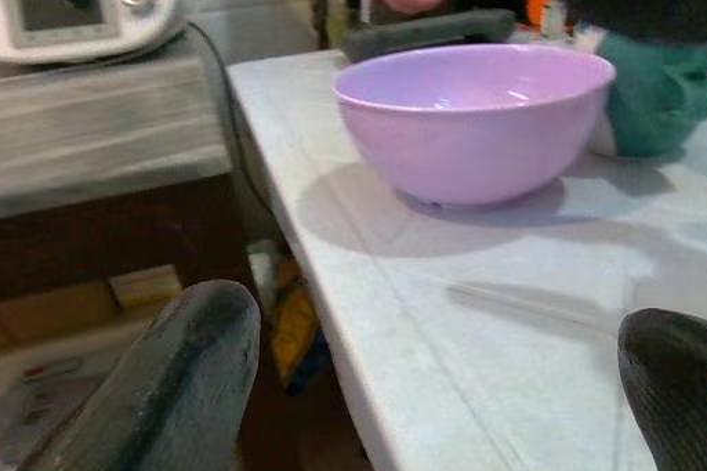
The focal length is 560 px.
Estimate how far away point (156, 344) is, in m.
0.073
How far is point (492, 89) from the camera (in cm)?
33.6
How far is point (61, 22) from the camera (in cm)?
64.7
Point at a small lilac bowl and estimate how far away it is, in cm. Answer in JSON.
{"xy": [466, 126], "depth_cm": 23.2}
